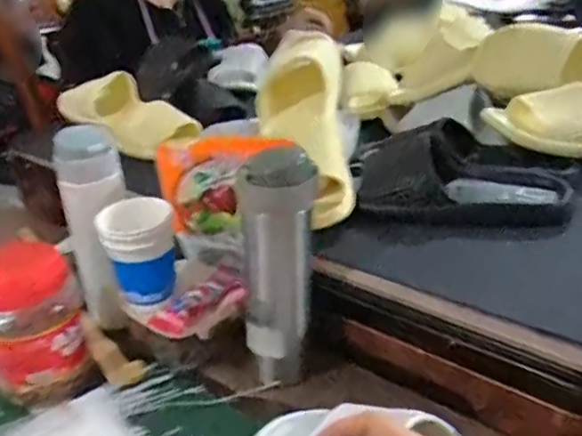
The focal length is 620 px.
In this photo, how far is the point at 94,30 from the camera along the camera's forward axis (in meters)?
1.419

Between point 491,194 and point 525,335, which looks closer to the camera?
point 525,335

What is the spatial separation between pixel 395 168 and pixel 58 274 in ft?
1.210

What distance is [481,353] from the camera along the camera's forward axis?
531 millimetres

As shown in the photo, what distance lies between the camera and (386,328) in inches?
23.38

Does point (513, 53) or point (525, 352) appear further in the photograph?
point (513, 53)

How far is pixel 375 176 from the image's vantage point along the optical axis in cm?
70.4

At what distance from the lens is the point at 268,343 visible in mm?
601

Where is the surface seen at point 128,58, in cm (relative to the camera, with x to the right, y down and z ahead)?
(-36.8, -36.2, 141.2)

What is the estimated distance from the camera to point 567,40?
2.536 feet

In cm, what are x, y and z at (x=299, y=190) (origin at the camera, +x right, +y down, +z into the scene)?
(0.7, -2.4, 54.7)

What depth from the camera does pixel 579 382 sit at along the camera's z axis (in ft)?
1.589

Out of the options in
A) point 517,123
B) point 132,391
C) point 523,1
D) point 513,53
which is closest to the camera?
point 132,391

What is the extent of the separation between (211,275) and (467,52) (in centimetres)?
62.8

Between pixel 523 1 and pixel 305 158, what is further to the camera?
pixel 523 1

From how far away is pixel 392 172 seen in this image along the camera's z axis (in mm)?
692

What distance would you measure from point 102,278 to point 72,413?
7.25 inches

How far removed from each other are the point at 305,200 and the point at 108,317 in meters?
0.298

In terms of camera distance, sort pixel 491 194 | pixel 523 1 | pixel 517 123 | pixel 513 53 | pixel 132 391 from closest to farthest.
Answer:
pixel 132 391, pixel 491 194, pixel 517 123, pixel 513 53, pixel 523 1

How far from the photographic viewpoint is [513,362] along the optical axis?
1.689ft

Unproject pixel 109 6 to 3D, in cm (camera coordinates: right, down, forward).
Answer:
(-39.8, -46.4, 136.6)

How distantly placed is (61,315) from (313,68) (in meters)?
0.388

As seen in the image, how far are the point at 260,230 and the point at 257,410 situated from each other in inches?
7.07
